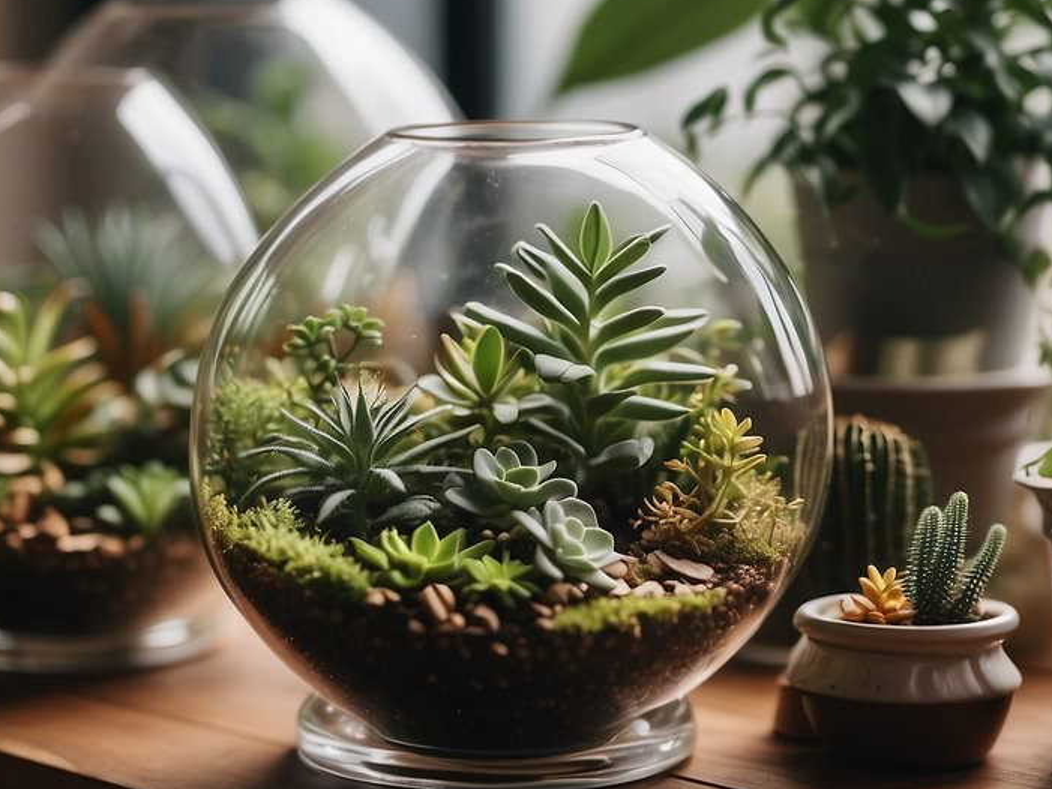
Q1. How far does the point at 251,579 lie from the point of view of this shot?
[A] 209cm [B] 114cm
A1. B

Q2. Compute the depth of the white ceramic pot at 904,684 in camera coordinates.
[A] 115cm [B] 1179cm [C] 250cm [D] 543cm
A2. A

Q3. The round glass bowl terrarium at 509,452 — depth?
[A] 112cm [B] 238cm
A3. A

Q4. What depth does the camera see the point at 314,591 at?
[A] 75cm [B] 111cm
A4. B

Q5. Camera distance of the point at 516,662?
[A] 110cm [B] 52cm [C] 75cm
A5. A

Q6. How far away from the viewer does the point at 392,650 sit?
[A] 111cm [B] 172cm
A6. A

